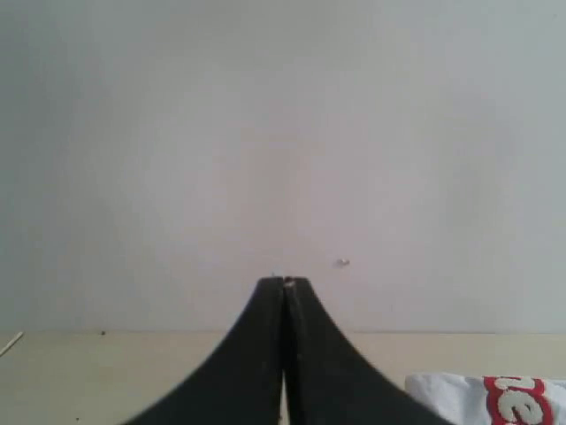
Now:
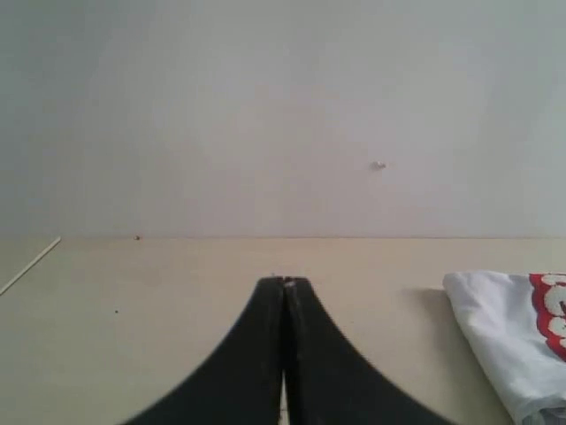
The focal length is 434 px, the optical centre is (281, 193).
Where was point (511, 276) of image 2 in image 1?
[467, 379]
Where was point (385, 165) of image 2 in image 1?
[349, 262]
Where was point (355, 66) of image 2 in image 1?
[320, 173]
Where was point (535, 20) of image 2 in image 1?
[476, 139]
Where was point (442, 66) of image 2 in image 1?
[397, 175]
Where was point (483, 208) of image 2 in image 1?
[441, 304]
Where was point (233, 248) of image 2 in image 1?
[201, 344]
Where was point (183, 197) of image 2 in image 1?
[152, 291]
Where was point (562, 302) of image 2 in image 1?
[514, 407]
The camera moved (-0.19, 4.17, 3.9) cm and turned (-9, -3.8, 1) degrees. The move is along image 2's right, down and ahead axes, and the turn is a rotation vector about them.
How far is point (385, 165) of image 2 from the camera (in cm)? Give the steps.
Match in image 1: (349, 262)
Lens distortion: small
With the camera's turn undone = (349, 262) rotated by (9, 3.8, -1) degrees = (378, 192)
Disparity in y = 192 - 165 = 27 px
Pixels from centre = 192 - 193 = -1 px
Depth = (focal length * move down - pixels from centre * move ahead) / disparity = (434 * 4.17 - (-1) * 3.9) / 27 = (1809.78 - (-3.9)) / 27 = 1813.68 / 27 = 67.2 cm
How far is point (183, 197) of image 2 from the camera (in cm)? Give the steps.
Match in image 1: (152, 291)
Lens distortion: small
With the camera's turn undone = (152, 291) rotated by (9, 3.8, -1) degrees = (186, 222)
Disparity in y = 222 - 197 = 25 px
Pixels from centre = 222 - 193 = 29 px
Depth = (focal length * move down - pixels from centre * move ahead) / disparity = (434 * 4.17 - 29 * 3.9) / 25 = (1809.78 - 113.1) / 25 = 1696.68 / 25 = 67.9 cm
